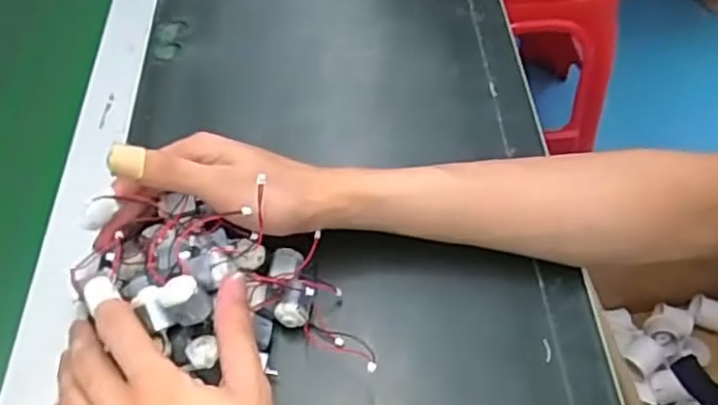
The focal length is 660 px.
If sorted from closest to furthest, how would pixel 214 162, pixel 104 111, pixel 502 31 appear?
pixel 214 162 < pixel 104 111 < pixel 502 31

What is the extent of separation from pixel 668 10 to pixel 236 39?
1.487 metres

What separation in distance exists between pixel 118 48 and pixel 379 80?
215 millimetres

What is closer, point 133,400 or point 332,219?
point 133,400

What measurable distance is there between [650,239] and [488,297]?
10.0cm

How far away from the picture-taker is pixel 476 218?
391 mm

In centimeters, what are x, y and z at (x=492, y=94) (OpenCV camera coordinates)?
(10.5, -8.5, 51.2)

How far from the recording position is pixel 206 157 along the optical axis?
0.371m

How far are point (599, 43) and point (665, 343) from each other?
541 millimetres

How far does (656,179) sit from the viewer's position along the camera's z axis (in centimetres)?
37.5

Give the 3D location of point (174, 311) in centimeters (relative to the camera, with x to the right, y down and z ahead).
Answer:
(-9.3, 5.5, 33.5)

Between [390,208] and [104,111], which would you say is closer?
[390,208]

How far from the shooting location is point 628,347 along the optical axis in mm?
1100

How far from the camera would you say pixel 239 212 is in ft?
1.184

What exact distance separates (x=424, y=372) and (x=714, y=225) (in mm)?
189

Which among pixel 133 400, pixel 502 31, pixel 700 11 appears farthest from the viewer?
pixel 700 11

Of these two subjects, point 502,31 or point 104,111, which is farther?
point 502,31

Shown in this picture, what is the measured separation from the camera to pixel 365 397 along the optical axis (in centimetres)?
37.0

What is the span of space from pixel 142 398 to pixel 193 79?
0.942ft

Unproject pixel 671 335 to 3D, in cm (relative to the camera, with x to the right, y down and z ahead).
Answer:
(53.2, 22.6, 111.5)

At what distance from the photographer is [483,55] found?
534 millimetres

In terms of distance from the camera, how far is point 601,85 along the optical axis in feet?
4.106

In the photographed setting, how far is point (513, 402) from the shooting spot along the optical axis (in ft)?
1.206
